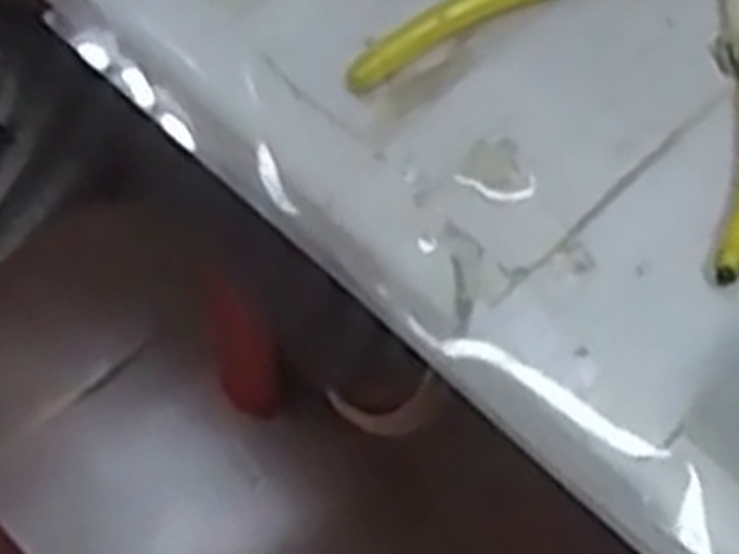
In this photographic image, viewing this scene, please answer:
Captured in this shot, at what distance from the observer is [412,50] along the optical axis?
0.45m

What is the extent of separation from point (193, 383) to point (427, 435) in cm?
19.4

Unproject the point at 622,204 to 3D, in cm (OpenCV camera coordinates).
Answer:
(7.1, -2.0, 41.5)

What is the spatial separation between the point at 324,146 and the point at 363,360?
501 mm

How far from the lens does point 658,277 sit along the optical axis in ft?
1.32

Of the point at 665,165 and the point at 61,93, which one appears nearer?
the point at 665,165

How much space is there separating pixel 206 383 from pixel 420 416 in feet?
1.07

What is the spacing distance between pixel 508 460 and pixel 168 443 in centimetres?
27.6

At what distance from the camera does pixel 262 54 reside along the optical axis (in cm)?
47.1

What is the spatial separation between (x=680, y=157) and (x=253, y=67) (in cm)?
13.8

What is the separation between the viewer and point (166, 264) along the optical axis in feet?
3.27

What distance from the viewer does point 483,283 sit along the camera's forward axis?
413 mm

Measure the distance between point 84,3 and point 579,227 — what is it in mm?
182

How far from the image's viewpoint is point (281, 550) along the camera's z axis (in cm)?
124.2

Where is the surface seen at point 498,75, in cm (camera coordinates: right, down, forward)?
(3.8, -6.0, 44.2)

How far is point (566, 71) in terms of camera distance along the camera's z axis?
0.44m

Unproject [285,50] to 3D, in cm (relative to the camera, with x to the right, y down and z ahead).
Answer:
(-2.5, -7.0, 46.8)

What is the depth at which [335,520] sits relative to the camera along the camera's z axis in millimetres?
1242

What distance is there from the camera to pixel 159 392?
4.152ft
